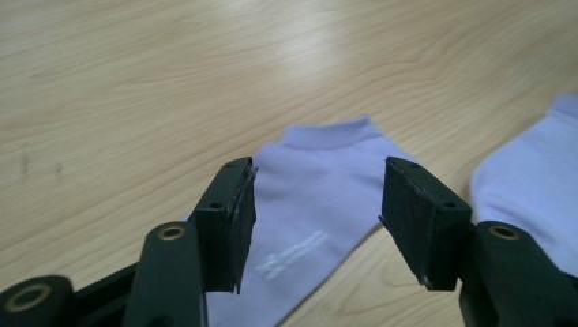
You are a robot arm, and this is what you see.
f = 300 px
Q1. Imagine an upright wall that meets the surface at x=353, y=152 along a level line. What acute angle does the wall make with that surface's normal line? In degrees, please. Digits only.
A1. 2

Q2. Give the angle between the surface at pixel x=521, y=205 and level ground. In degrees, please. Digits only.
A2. 2

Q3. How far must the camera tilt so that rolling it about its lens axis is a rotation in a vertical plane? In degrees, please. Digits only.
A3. 57

